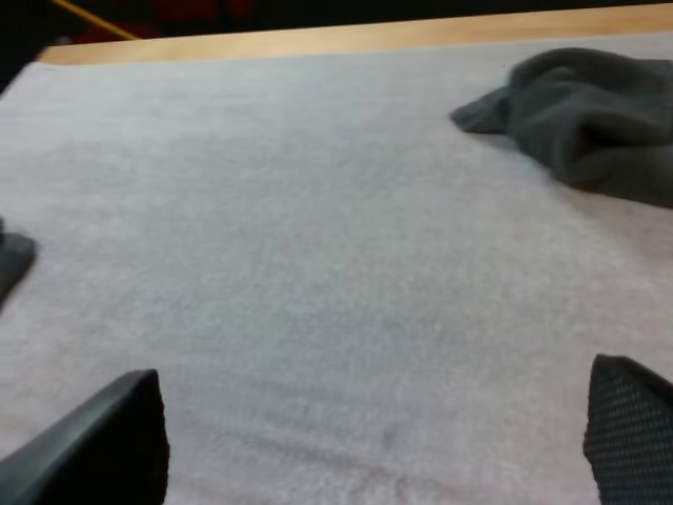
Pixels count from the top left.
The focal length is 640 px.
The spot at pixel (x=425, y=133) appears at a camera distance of 61 centimeters.
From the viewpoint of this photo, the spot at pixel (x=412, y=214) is 55 centimeters away.
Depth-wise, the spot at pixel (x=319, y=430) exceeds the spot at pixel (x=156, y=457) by 34 centimeters.
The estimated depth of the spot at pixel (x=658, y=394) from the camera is 9 centimeters.
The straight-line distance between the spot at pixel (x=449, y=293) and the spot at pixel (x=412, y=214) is 9 centimeters.
